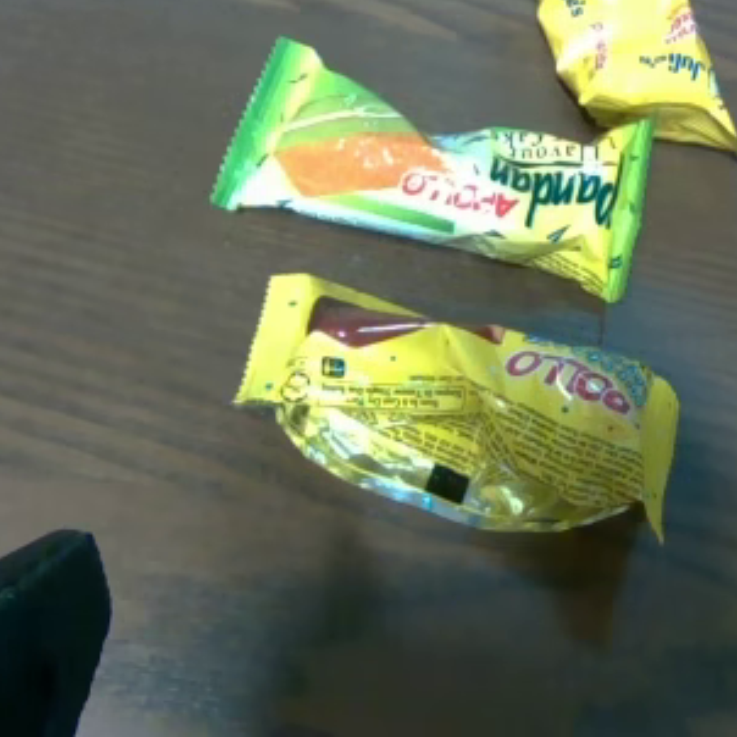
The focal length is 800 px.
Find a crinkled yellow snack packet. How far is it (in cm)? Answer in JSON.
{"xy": [491, 423], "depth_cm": 18.5}
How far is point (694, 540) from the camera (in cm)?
20.0
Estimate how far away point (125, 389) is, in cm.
20.5
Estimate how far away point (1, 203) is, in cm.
23.2
